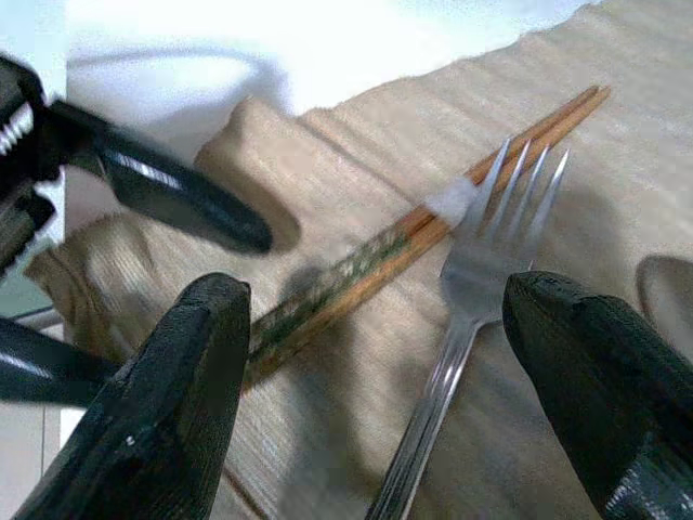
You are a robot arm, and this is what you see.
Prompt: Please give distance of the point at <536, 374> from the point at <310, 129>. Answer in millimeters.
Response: 143 millimeters.

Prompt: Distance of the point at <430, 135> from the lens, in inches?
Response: 7.7 inches.

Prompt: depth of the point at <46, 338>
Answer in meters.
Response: 0.106 meters.

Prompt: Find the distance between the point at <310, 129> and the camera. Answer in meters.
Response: 0.194 meters.

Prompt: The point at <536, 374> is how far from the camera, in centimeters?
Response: 9.0 centimeters.

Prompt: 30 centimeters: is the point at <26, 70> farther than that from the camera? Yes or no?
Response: No.

